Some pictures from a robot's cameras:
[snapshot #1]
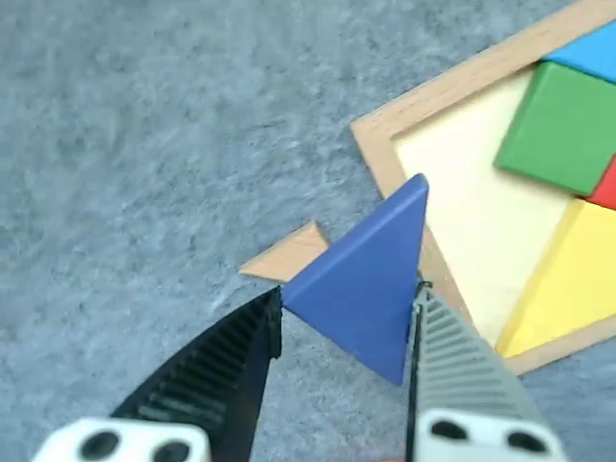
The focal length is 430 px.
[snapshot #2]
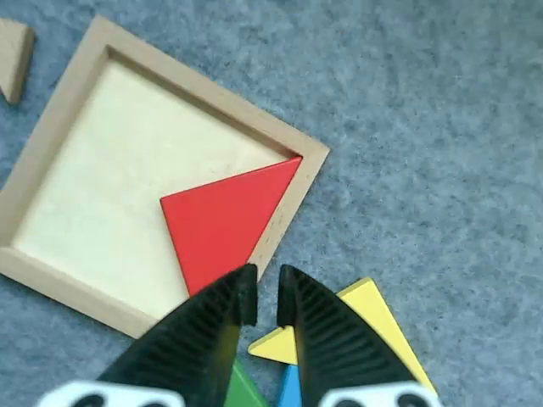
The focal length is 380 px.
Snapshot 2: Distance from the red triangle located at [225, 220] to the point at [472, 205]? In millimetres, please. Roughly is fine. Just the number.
123
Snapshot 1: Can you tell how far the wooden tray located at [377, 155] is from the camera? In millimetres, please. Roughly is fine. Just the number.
148
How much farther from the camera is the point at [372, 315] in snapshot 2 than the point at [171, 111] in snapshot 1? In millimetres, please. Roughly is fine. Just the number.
29
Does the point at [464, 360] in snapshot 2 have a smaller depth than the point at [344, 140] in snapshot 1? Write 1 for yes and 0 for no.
0
